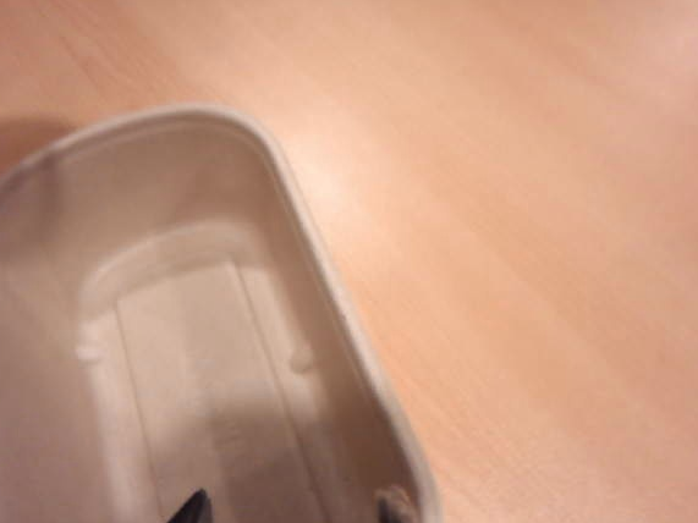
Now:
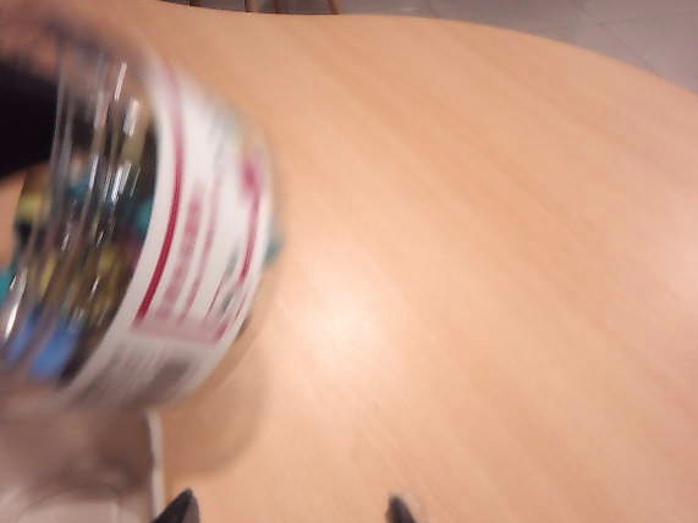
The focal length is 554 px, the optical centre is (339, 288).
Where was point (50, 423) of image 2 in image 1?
out of view
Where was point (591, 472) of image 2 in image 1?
[498, 187]
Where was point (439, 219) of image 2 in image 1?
out of view
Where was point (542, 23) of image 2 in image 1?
out of view
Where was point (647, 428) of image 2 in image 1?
[571, 125]
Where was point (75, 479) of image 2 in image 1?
out of view
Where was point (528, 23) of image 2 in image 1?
out of view
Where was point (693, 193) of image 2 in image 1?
out of view
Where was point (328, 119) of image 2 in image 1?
out of view
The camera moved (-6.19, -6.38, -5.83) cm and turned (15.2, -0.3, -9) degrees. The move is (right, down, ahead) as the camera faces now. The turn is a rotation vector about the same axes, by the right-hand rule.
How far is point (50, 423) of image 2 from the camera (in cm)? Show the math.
Same point in image 1: out of view, so can't triangulate
Depth ≈ 28.8 cm
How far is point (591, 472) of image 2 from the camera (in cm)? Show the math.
Same point in image 1: (498, 187)
Lens distortion: small
Corrected for the turn = (498, 187) rotated by (-15.2, 0.3, 9) degrees = (502, 361)
Disparity in y = 361 − 472 = -111 px
Pixels from centre = 361 − 288 = 73 px
Depth = (focal length × move down − pixels from centre × move ahead) / disparity = (554 × (-6.38) − 73 × (-5.83)) / (-111) = (-3534.52 − (-425.59)) / (-111) = -3108.93 / (-111) = 28.0 cm
